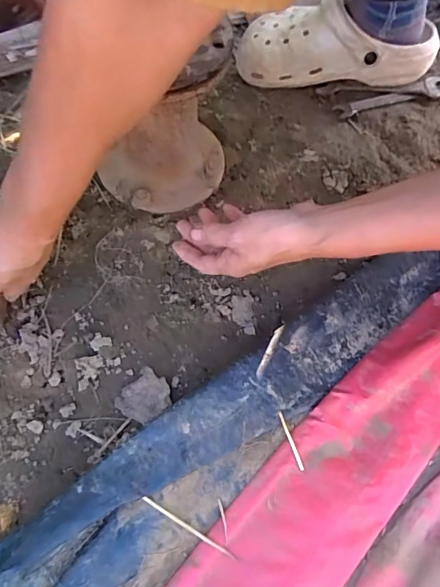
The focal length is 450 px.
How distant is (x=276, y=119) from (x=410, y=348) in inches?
14.12

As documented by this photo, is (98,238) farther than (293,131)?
No

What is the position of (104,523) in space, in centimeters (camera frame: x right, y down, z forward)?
(-10.0, 19.9, 37.7)

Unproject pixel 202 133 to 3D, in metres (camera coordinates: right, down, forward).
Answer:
(-0.020, -0.195, 0.590)

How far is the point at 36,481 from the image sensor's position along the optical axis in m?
0.405

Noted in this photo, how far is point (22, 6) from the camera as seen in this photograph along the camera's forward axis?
329 mm

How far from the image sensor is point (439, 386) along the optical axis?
0.433 metres

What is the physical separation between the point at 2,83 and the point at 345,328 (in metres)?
0.538

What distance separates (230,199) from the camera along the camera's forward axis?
56.3 cm

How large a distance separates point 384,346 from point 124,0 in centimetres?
36.4

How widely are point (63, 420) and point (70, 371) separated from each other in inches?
1.90

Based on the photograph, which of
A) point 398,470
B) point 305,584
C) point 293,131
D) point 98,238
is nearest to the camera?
point 305,584

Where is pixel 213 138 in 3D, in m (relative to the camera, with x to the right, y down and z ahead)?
(-0.007, -0.191, 0.594)

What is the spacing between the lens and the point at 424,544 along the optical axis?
378mm

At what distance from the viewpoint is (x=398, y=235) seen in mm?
333

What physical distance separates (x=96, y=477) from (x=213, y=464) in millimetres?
103

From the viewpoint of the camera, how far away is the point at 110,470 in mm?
385

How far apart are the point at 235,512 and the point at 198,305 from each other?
0.212 meters

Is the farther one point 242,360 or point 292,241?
point 242,360

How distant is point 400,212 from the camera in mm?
330

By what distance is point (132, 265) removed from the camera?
50.4cm

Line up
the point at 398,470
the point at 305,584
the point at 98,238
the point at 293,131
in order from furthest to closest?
the point at 293,131
the point at 98,238
the point at 398,470
the point at 305,584
